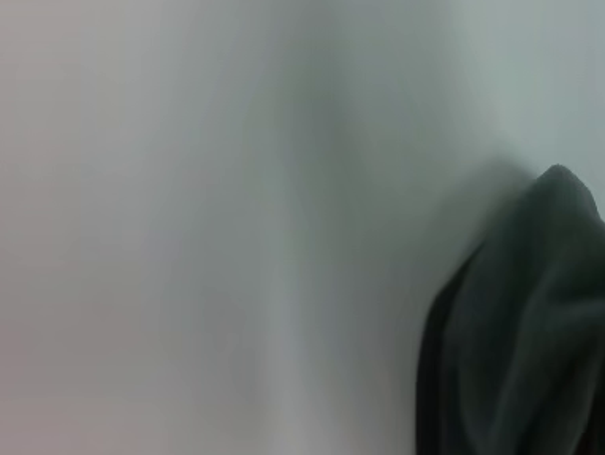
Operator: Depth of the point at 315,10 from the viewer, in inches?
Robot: 13.2 inches
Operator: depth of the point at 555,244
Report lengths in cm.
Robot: 39.3 centimeters
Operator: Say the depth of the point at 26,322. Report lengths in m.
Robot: 0.268 meters
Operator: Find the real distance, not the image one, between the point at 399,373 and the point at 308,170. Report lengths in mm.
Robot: 83 millimeters
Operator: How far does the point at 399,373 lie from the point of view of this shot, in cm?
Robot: 35.1 centimeters
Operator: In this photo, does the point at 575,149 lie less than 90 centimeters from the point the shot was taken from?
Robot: yes
